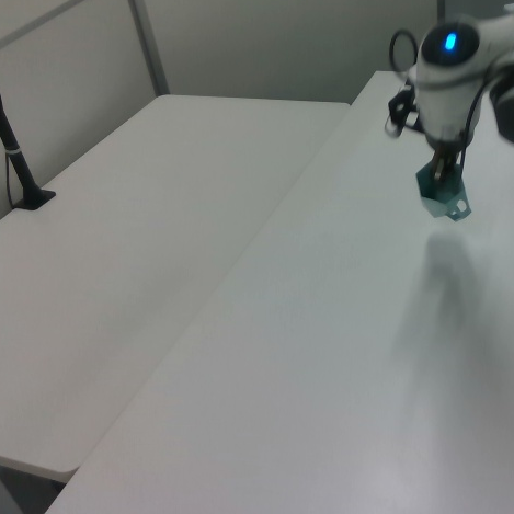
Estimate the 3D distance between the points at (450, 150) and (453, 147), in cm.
1.2
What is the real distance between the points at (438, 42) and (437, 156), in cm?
24.3
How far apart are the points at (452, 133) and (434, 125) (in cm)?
2.9
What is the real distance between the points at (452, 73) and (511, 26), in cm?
10.2
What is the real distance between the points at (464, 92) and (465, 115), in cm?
6.3
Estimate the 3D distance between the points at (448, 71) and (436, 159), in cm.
24.0
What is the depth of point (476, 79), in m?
0.83
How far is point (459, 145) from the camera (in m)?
0.99
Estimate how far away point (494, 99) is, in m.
0.84
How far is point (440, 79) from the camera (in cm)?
81.8
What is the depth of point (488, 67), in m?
0.85
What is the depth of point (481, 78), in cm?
84.6
